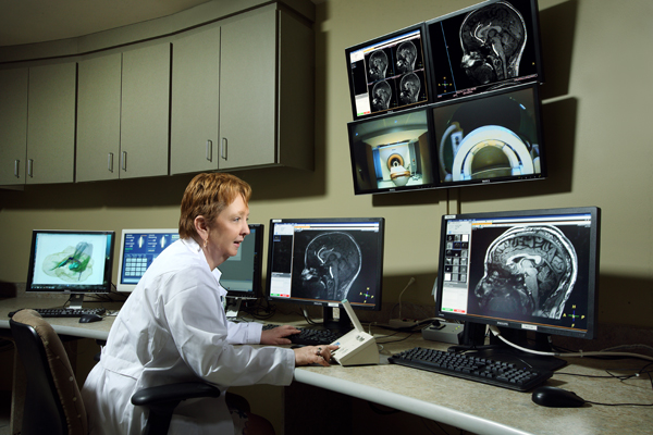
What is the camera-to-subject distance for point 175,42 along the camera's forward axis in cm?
262

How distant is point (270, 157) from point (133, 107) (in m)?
1.10

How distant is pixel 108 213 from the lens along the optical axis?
3.25 m

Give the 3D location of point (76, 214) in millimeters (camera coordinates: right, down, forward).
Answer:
(-1869, -20, 3352)

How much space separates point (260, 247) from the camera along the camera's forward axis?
2244mm

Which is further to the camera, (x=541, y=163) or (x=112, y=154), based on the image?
(x=112, y=154)

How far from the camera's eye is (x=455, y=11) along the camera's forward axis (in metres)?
1.88

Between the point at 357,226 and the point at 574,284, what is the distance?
839 mm

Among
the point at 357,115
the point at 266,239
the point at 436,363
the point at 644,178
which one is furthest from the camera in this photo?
the point at 266,239

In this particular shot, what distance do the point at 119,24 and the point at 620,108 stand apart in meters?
2.84

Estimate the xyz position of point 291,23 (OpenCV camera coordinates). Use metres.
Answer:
(-0.18, -1.01, 2.33)

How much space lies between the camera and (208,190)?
4.65 feet

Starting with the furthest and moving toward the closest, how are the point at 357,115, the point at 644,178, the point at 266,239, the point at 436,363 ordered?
the point at 266,239, the point at 357,115, the point at 644,178, the point at 436,363

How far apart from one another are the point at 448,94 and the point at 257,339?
4.14 feet

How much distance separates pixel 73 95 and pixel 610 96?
3010mm

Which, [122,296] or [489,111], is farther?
[122,296]

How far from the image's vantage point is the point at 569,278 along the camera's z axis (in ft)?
4.17

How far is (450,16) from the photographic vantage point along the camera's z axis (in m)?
1.84

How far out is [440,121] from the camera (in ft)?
6.30

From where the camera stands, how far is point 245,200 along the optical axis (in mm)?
1508

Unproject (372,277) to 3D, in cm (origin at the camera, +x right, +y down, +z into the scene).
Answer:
(18, 24, 177)

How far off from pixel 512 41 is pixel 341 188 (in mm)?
1051
